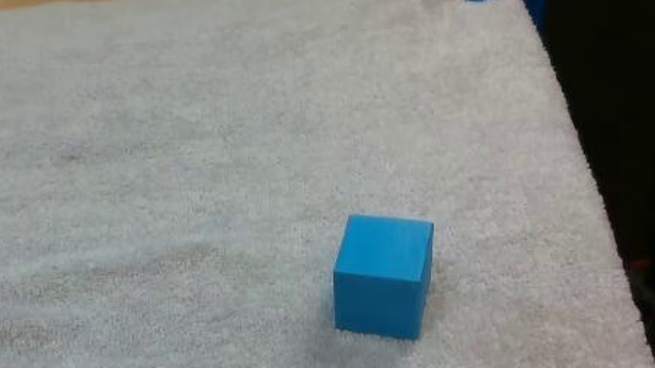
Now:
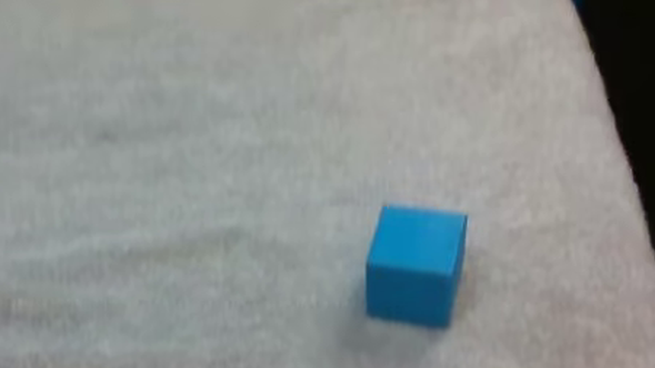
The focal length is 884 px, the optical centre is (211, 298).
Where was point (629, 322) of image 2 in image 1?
[600, 329]
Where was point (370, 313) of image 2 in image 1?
[339, 324]
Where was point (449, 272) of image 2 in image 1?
[416, 279]
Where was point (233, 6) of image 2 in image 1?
[199, 30]
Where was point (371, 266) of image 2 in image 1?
[339, 275]
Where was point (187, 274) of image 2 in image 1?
[153, 290]
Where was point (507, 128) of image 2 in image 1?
[472, 143]
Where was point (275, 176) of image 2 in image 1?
[242, 193]
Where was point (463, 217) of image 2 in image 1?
[429, 224]
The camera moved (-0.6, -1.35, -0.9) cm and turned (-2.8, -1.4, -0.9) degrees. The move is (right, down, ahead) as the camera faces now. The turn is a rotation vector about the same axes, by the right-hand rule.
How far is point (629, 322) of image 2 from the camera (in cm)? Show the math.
Match in image 1: (600, 329)
Lens distortion: small
Corrected for the turn = (600, 329) rotated by (2.8, 1.4, 0.9) degrees = (626, 292)
Disparity in y = 292 - 322 = -30 px
Pixels from centre = 292 - 298 = -6 px
Depth = (focal length · move down - pixels from centre · move ahead) / disparity = (884 · (-1.35) - (-6) · (-0.9)) / (-30) = (-1193.4 - 5.4) / (-30) = -1198.8 / (-30) = 40.0 cm
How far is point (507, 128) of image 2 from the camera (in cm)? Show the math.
Match in image 1: (472, 143)
Lens distortion: small
Corrected for the turn = (472, 143) rotated by (2.8, 1.4, 0.9) degrees = (501, 101)
Disparity in y = 101 - 128 = -27 px
Pixels from centre = 101 - 298 = -197 px
Depth = (focal length · move down - pixels from centre · move ahead) / disparity = (884 · (-1.35) - (-197) · (-0.9)) / (-27) = (-1193.4 - 177.3) / (-27) = -1370.7 / (-27) = 50.8 cm
